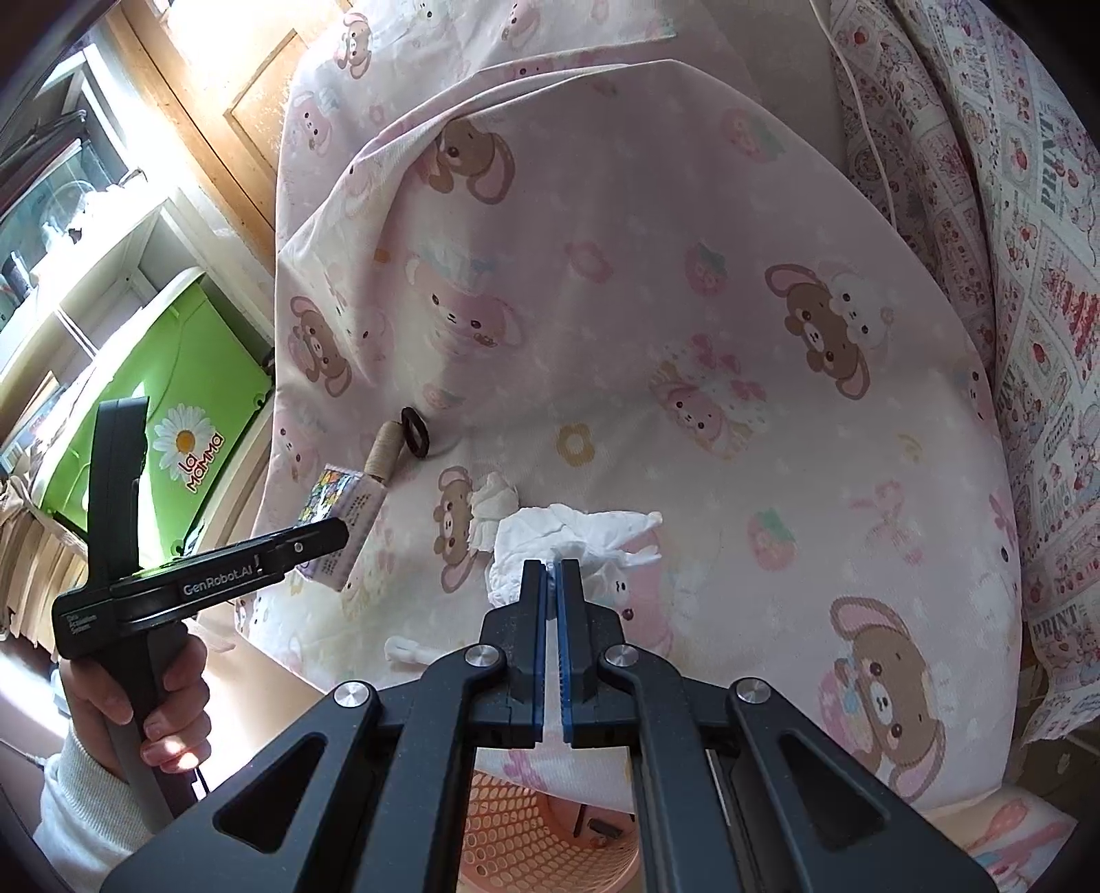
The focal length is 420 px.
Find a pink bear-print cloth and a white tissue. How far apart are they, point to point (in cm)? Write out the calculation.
Pink bear-print cloth: at (617, 286), depth ≈ 21.0 cm
White tissue: at (498, 500), depth ≈ 24.3 cm
Offset across the image ≈ 13.3 cm
Depth offset = 24.3 - 21.0 = 3.3 cm
Straight-line distance = √(offset across the image² + depth offset²) = √(13.3² + 3.3²) = 13.7 cm
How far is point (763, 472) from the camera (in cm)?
20.1
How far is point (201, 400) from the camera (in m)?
0.482
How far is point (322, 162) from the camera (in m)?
0.325
